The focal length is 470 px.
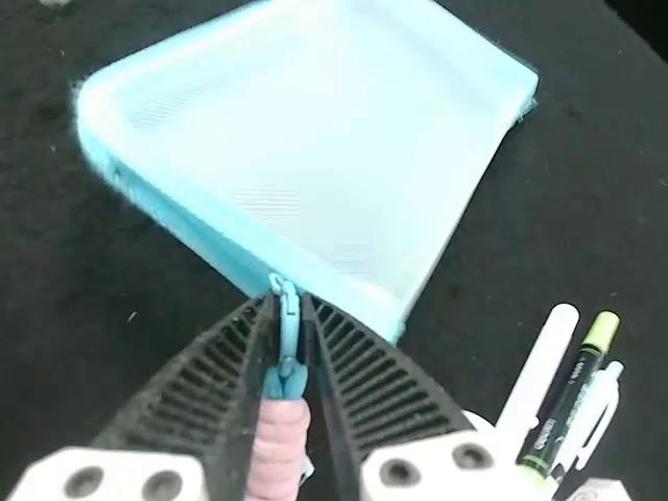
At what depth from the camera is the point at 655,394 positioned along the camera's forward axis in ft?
0.782

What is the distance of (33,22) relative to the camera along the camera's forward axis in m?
0.211

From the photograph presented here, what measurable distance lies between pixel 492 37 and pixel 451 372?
0.737 ft

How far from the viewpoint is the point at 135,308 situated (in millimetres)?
178

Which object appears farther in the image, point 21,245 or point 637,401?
point 637,401

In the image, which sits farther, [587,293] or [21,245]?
[587,293]

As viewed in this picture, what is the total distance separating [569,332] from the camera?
235mm

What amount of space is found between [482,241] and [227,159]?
134 mm

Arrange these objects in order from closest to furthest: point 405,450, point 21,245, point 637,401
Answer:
point 405,450
point 21,245
point 637,401

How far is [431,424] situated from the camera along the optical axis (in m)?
0.081

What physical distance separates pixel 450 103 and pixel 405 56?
0.038 meters

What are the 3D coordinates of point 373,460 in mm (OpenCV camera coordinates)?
(7, 32, 70)

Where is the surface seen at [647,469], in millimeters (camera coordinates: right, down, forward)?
(150, 105, 220)

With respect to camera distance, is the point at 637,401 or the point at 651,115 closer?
the point at 637,401

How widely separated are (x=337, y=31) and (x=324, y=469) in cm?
21.9

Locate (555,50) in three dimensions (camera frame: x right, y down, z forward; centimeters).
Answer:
(15.7, -13.4, 32.7)

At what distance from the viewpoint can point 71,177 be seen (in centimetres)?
18.9

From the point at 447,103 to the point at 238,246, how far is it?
0.167 metres

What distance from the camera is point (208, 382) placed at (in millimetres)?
93

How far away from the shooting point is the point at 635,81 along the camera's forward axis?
1.122 ft

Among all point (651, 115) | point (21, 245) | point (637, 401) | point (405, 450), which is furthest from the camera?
point (651, 115)

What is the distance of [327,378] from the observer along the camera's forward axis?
9.6 cm

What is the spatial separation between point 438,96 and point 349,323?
0.196 m
